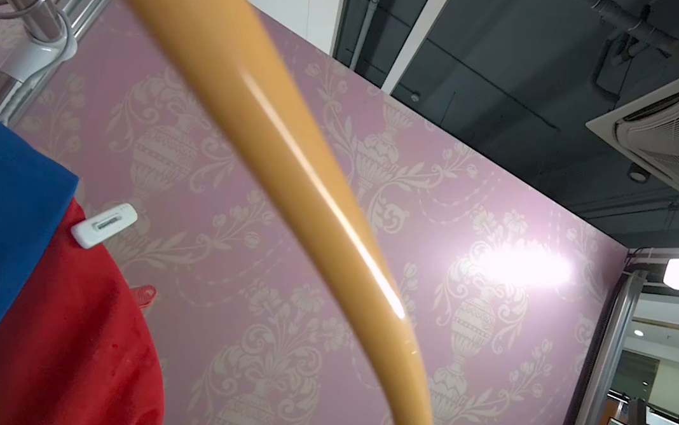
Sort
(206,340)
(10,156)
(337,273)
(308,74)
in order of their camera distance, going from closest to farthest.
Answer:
(337,273) < (10,156) < (206,340) < (308,74)

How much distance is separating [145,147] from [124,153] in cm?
2.8

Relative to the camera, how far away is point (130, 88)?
2.293 feet

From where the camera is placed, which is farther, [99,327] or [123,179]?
[123,179]

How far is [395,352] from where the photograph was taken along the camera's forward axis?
0.206ft

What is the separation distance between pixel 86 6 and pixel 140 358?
584 mm

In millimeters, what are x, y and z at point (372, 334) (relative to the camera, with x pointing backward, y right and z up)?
(-61, 5, -16)

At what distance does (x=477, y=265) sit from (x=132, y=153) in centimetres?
57.0

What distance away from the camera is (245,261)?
698mm

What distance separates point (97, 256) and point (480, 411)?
0.66m

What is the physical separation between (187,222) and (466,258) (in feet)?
1.49

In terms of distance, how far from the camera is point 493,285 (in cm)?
73.7

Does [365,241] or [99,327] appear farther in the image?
[99,327]

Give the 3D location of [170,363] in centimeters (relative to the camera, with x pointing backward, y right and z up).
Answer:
(-67.4, -23.4, -20.3)

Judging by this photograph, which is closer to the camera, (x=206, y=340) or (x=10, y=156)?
(x=10, y=156)

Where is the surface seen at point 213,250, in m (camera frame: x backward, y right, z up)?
(-0.694, -0.182, -0.054)

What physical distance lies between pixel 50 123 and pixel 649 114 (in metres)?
2.51

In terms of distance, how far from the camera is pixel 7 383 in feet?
0.81

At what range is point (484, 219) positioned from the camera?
0.75m

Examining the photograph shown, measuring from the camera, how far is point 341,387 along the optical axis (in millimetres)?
696

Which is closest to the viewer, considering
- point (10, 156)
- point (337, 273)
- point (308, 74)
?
point (337, 273)

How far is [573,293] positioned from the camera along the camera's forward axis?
75.2cm

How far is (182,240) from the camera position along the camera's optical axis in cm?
69.0
